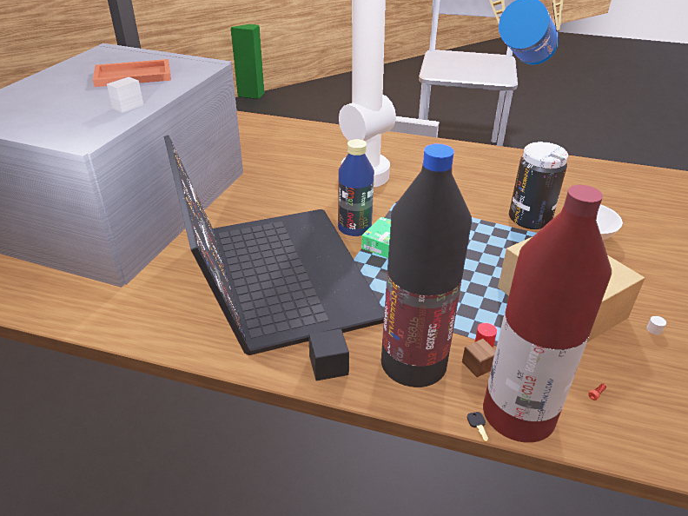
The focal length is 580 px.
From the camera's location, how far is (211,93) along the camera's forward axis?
100.6cm

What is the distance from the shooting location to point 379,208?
1.079 meters

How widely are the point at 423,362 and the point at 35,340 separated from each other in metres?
0.545

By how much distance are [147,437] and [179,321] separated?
0.964 metres

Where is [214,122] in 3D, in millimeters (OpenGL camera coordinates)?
(-231, 241, -1035)

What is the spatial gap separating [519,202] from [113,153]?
658mm

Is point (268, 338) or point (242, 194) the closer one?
point (268, 338)

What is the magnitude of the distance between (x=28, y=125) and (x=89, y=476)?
42.26 inches

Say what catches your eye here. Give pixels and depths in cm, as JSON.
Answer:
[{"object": "cap", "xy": [486, 334], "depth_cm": 78.4}, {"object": "laptop", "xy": [276, 273], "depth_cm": 90.5}, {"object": "key", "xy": [478, 423], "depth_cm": 69.6}, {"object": "tray", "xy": [133, 70], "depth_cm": 100.2}]

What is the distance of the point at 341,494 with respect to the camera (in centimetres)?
151.1

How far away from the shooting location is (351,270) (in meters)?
0.913

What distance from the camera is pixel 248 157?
1.235 m

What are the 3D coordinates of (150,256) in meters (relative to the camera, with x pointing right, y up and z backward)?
(-0.313, 0.002, -0.943)

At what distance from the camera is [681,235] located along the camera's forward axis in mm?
1019

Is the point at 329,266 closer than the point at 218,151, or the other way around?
the point at 329,266

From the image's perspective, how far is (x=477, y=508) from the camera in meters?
1.485

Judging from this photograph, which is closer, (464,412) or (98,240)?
(464,412)

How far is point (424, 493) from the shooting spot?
1.515 metres
